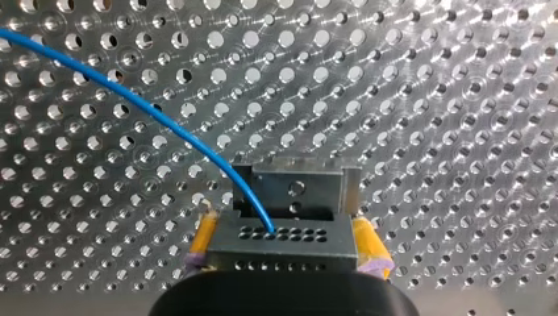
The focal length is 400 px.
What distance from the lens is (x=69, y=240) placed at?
28.3cm

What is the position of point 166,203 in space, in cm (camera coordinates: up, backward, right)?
(-2.3, -27.1, -7.8)

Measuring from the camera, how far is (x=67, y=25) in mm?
225

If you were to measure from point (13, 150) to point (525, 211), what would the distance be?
342mm

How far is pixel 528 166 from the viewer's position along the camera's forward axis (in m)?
0.260

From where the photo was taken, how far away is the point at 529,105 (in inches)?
9.64

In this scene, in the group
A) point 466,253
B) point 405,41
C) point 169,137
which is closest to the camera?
point 405,41

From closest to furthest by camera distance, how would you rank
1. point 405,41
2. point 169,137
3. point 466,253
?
point 405,41 → point 169,137 → point 466,253

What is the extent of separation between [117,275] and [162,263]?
0.113 ft

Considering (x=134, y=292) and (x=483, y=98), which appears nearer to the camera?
(x=483, y=98)

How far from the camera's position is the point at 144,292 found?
0.298 m

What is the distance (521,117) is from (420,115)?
0.063m

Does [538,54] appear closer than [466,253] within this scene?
Yes

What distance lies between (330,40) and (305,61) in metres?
0.018

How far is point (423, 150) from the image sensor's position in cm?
25.6

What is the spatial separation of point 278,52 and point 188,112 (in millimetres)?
67

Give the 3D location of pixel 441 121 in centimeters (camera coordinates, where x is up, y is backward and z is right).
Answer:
(3.0, -24.8, 10.1)

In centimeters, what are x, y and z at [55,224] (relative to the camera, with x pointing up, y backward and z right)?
(-3.8, -27.7, -15.6)

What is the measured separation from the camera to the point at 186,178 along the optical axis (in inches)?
10.36

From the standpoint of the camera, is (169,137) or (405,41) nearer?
(405,41)

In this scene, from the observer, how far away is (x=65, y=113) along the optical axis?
245 mm

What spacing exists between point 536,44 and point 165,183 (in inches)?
9.56

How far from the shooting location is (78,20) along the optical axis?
0.224 metres
